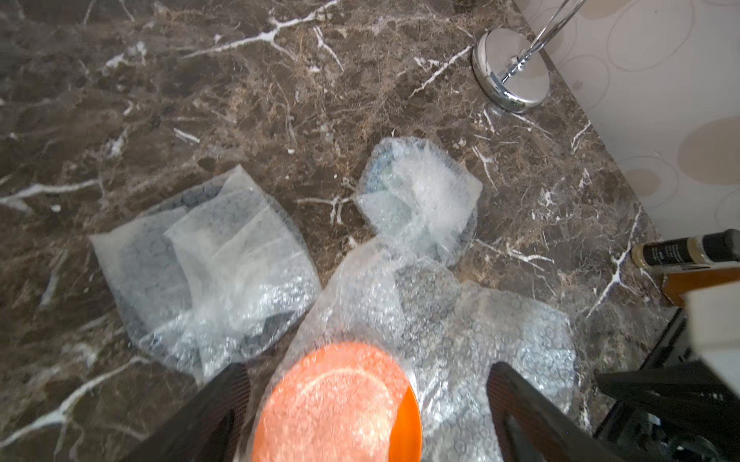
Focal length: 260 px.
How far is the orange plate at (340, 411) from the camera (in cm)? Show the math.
True size ~ 14.0 cm
Opposite edges: (267, 402), (416, 402)
Size in pixels = 416 - 267 = 149 px
Depth = focal length * true size / size in pixels = 260 * 14.0 / 149 = 24.4 cm
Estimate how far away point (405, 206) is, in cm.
29.5
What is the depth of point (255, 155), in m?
0.285
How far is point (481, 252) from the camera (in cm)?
34.2
